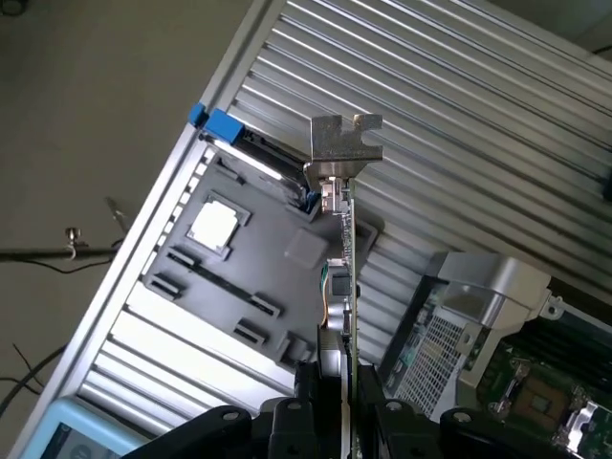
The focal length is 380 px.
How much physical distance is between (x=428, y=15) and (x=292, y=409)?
0.51 m

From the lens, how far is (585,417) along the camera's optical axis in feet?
1.36

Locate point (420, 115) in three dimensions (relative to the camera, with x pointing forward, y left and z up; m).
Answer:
(0.460, -0.141, 0.146)

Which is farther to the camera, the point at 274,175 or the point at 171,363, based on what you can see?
the point at 171,363

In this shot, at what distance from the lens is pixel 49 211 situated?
1.32 m

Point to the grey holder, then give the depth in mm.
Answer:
(250, 277), 443 mm

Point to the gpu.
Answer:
(351, 249)

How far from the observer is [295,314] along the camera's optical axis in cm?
44.2

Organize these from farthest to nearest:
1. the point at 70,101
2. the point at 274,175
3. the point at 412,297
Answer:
the point at 70,101, the point at 412,297, the point at 274,175

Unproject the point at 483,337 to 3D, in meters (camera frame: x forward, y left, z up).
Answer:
(0.295, -0.141, -0.081)

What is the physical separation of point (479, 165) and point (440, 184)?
0.176 feet

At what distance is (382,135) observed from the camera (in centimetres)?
45.9

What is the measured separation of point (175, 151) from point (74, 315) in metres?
1.12

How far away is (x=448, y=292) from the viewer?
1.265ft

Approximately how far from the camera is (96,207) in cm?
130.8

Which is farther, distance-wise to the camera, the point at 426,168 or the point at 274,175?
the point at 426,168

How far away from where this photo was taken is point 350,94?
461 mm

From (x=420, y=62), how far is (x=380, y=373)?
1.235 ft

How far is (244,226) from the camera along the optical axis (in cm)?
44.4
